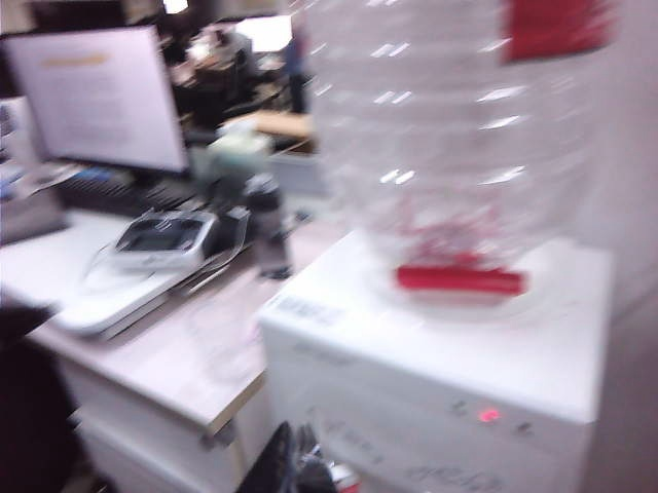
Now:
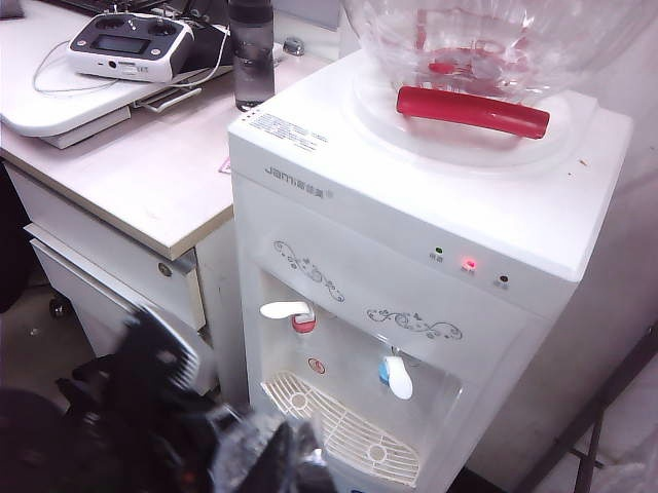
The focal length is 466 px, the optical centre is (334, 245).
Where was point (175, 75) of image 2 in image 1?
[204, 260]
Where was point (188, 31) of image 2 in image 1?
[214, 221]
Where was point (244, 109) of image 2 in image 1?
[268, 280]
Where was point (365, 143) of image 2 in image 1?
[377, 311]
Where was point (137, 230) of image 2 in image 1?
[179, 410]
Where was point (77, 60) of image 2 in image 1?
[119, 260]
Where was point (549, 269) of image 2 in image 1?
[560, 412]
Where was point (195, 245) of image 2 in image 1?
[234, 416]
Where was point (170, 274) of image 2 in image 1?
[211, 447]
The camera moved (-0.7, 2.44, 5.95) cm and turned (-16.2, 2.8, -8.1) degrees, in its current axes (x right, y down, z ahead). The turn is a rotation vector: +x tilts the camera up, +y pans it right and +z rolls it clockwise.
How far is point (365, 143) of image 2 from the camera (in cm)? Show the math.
Same point in image 1: (377, 311)
Lens distortion: small
With the camera's turn undone = (377, 311) rotated by (16.2, -2.8, 8.1) degrees = (354, 183)
Disparity in y = 183 − 143 = 40 px
Pixels from centre = 183 − 245 = -62 px
Depth = (focal length × move down − pixels from centre × move ahead) ÷ disparity = (466 × 2.44 − (-62) × 5.95) ÷ 40 = (1137.04 − (-368.9)) ÷ 40 = 1505.94 ÷ 40 = 37.6 cm
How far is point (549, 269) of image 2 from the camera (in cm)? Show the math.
Same point in image 1: (560, 412)
Lens distortion: small
With the camera's turn undone = (560, 412) rotated by (16.2, -2.8, 8.1) degrees = (505, 298)
Disparity in x = 505 − 549 = -44 px
Pixels from centre = 505 − 334 = 171 px
Depth = (focal length × move right − pixels from centre × move ahead) ÷ disparity = (466 × (-0.7) − 171 × 5.95) ÷ (-44) = (-326.2 − 1017.45) ÷ (-44) = -1343.65 ÷ (-44) = 30.5 cm
